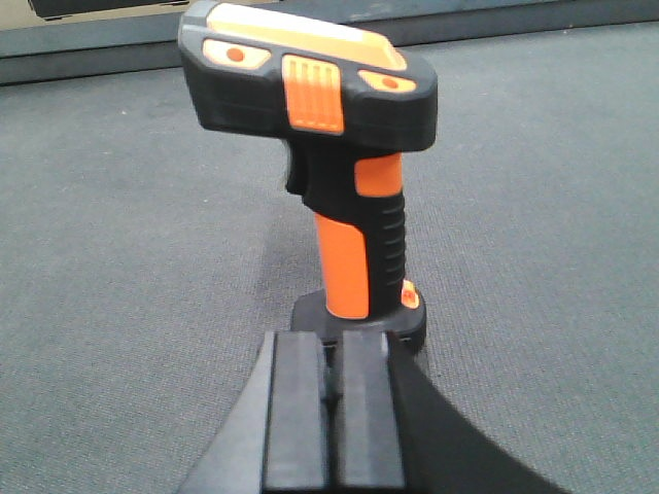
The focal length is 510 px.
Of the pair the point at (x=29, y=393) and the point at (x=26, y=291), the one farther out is the point at (x=26, y=291).
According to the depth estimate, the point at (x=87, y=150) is 54.7cm from the camera.
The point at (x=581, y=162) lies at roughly 43.2cm from the camera.
